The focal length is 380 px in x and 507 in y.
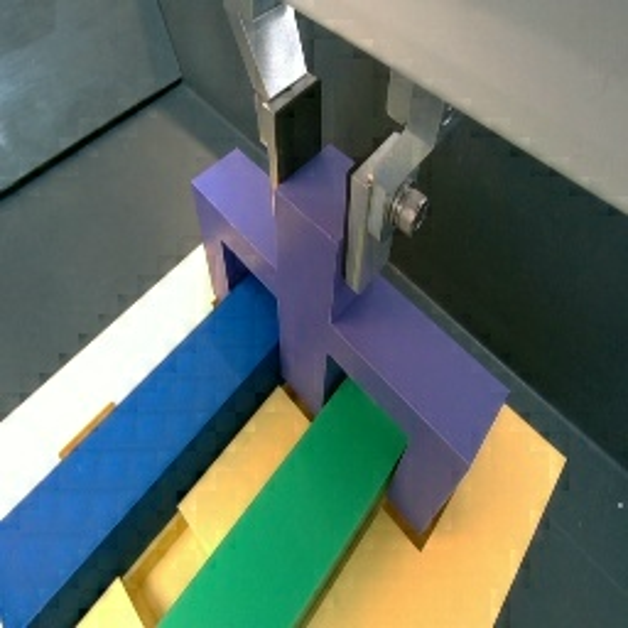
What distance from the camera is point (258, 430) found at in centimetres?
20.2

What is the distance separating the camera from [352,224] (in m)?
0.123

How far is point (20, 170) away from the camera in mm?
371

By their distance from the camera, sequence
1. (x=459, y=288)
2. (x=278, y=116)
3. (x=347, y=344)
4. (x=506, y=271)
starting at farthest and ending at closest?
(x=459, y=288) > (x=506, y=271) > (x=347, y=344) > (x=278, y=116)

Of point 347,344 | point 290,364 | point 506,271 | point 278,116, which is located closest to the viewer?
point 278,116

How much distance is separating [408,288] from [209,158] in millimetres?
222

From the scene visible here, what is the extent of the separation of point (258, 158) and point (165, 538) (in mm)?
283

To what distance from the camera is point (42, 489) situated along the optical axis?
0.539 feet

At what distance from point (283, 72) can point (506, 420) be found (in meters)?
0.174

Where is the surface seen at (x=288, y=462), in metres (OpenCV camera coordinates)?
(-0.008, 0.048, 0.164)

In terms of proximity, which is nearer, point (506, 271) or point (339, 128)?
point (506, 271)

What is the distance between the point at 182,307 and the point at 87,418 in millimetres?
70

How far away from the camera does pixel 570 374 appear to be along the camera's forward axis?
247mm

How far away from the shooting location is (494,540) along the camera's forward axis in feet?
0.585

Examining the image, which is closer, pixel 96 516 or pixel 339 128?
pixel 96 516

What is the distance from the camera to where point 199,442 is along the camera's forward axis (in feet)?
0.596

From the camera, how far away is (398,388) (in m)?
0.147

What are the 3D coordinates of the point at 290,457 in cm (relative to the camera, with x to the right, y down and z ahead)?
(-0.7, 4.7, 16.5)

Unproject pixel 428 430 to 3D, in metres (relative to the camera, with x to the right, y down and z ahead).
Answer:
(0.045, 0.033, 0.142)

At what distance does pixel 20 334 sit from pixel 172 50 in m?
0.290

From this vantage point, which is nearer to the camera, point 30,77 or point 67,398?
point 67,398

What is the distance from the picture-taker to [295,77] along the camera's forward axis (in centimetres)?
13.0

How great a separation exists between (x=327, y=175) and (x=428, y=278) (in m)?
0.182
